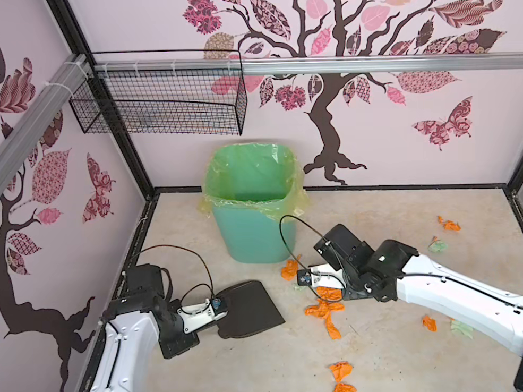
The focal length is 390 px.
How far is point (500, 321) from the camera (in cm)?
47.8
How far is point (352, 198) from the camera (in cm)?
121.6
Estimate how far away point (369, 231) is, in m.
1.13
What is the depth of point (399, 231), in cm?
112.9
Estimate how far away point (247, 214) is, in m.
0.86
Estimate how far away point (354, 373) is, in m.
0.87
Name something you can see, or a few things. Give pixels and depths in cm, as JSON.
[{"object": "black wire basket", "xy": [213, 102], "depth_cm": 81.9}]
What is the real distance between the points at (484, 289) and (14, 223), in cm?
81.9
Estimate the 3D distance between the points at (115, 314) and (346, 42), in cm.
76.6
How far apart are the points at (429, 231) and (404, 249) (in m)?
0.58
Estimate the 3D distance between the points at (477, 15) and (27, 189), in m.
1.02
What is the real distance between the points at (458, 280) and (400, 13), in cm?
65.1
